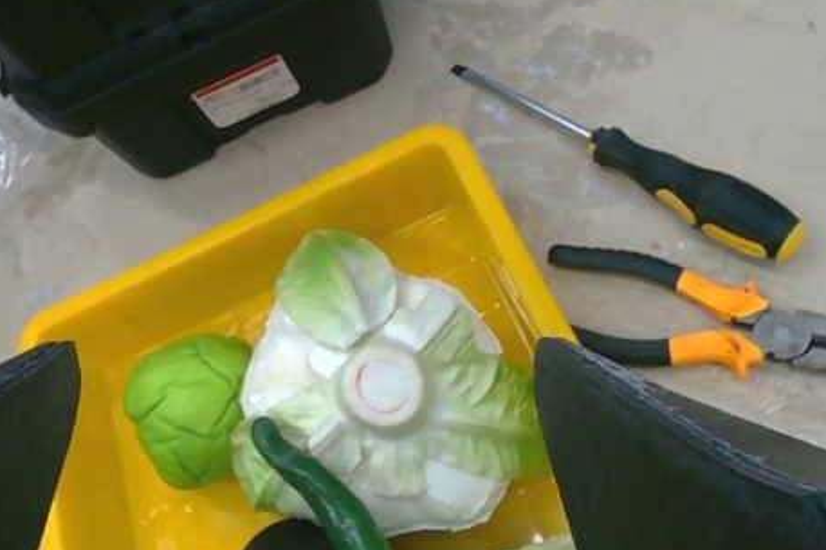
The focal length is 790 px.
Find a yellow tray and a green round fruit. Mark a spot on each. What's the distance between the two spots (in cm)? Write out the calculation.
Yellow tray: pixel (136, 531), depth ≈ 39.0 cm
Green round fruit: pixel (188, 375), depth ≈ 35.1 cm
Offset across the image ≈ 9.5 cm
Depth offset = 39.0 - 35.1 = 3.9 cm
Straight-line distance = √(offset across the image² + depth offset²) = √(9.5² + 3.9²) = 10.3 cm
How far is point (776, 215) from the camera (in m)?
0.341
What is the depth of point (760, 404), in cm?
33.3
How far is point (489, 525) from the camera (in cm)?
33.5
